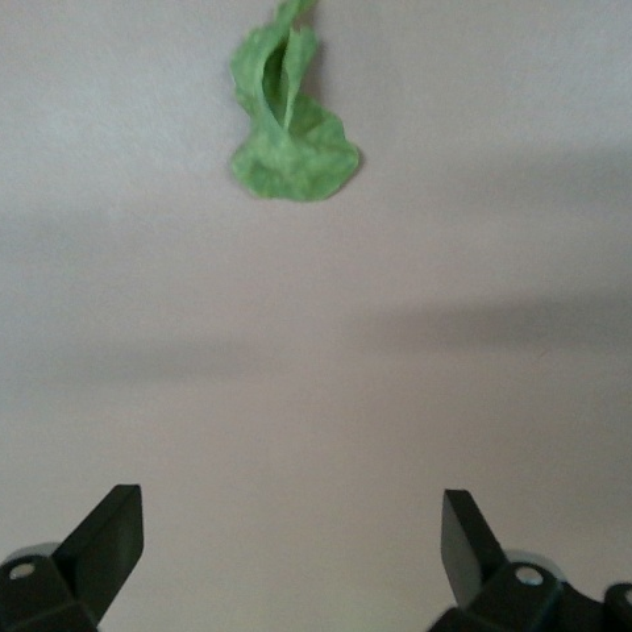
Query: Is 5 inches more than the distance from the fingertips to the wrinkled green lettuce near x=296, y=154?
Result: no
